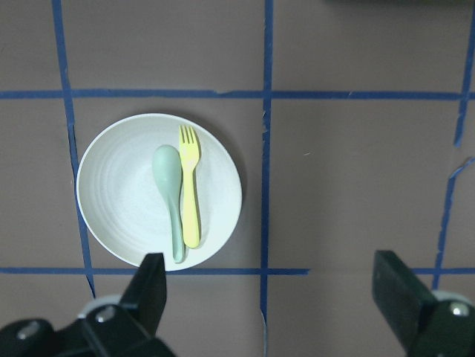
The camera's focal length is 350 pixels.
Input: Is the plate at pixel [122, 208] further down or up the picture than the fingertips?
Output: up
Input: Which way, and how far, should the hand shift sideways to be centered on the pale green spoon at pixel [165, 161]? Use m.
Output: 0.112 m to the left
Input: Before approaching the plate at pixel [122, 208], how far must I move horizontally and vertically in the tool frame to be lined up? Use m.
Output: 0.173 m to the left and 0.061 m down
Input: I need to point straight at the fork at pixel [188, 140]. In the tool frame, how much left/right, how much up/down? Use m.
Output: 0.084 m to the left and 0.027 m up
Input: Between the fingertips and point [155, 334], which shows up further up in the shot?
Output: the fingertips
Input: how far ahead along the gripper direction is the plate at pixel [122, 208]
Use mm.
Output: about 278 mm
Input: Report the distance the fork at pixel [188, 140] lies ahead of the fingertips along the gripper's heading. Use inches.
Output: about 10.6 in
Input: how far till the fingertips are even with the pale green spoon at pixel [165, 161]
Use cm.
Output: about 26.6 cm
